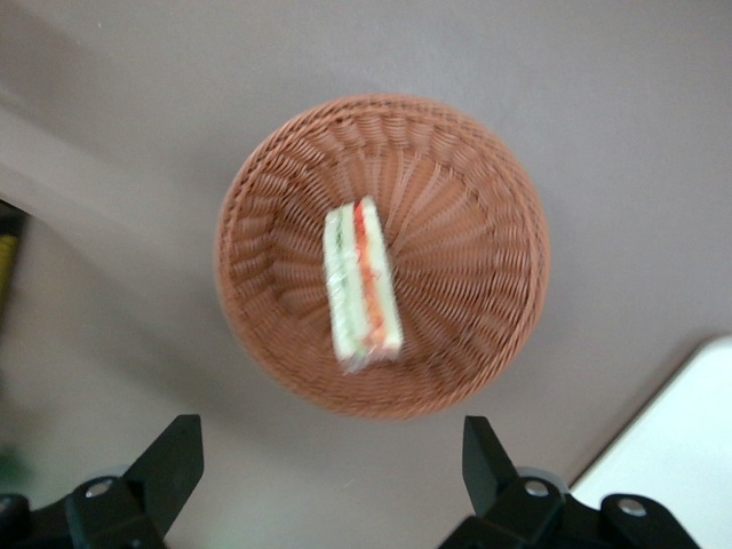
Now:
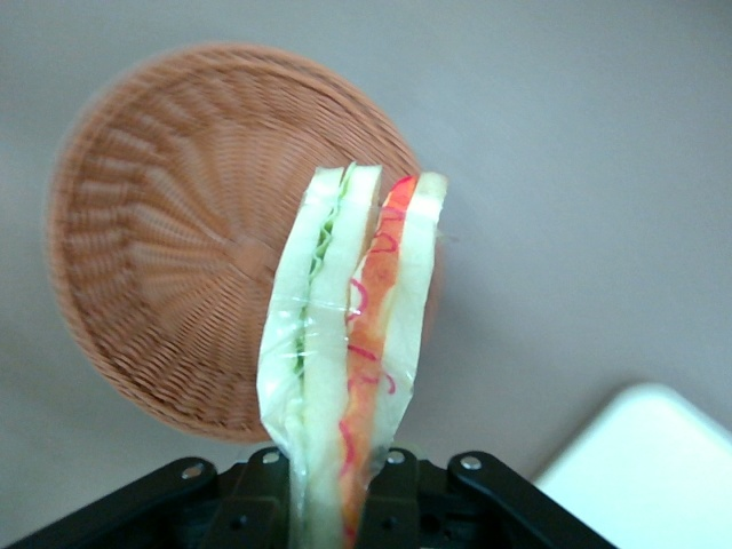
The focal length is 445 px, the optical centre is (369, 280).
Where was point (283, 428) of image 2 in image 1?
moved
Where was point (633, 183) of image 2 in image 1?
[702, 164]
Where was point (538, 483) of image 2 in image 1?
[629, 422]
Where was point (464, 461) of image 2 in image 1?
on the gripper
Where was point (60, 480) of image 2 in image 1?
[223, 462]
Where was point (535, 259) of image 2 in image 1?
[618, 237]
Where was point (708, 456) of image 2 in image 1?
out of view
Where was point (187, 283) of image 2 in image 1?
[322, 291]
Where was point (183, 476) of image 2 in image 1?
on the gripper
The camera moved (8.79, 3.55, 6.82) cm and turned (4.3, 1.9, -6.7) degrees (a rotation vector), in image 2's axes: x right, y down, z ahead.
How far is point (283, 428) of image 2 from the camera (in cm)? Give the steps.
Match in image 1: it moved, so can't triangulate
Depth ≈ 12.5 cm
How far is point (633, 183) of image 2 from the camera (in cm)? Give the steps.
Match in image 1: (702, 164)
Lens distortion: small
Without the rotation = (702, 164) rotated by (-4.3, -1.9, 6.7) degrees = (684, 238)
Shift in y = 238 - 183 = 55 px
Pixels from centre = 238 - 280 = -42 px
Depth = (focal length * move down - pixels from centre * move ahead) / shift = (445 * 3.55 - (-42) * 6.82) / 55 = (1579.75 - (-286.44)) / 55 = 1866.19 / 55 = 33.9 cm
